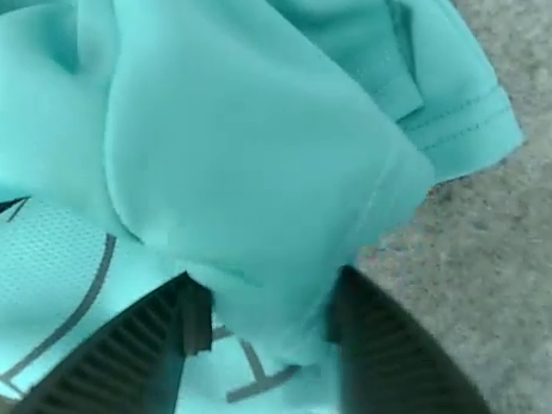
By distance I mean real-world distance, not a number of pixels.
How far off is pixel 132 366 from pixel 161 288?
0.025 m

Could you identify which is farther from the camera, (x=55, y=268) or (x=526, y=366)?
(x=526, y=366)

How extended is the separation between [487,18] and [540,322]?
9.9 cm

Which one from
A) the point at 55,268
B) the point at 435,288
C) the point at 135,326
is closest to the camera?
the point at 135,326

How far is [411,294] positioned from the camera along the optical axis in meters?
0.184

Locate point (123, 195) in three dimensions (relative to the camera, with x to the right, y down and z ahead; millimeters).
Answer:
(-33, -2, 116)

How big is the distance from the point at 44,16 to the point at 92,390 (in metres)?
0.087

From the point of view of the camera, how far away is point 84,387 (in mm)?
90

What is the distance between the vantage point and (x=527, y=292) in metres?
0.183

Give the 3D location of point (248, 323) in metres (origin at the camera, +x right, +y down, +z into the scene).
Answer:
(-0.006, 0.027, 0.125)

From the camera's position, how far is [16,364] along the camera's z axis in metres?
0.131

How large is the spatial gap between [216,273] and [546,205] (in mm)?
111

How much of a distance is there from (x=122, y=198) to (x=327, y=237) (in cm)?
4.6

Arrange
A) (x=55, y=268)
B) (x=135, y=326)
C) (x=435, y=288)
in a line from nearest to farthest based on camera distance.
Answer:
(x=135, y=326) → (x=55, y=268) → (x=435, y=288)

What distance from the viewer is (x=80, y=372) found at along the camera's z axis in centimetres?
9.2

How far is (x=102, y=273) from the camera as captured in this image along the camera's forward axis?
0.419ft

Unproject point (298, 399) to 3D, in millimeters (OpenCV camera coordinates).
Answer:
(5, 46, 131)

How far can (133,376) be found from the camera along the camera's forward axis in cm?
9.5

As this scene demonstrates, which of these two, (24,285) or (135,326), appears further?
(24,285)

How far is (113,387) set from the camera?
0.301 ft

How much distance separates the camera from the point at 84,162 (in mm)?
117

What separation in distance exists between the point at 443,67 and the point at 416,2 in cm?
1.7

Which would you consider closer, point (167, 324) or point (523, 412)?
point (167, 324)
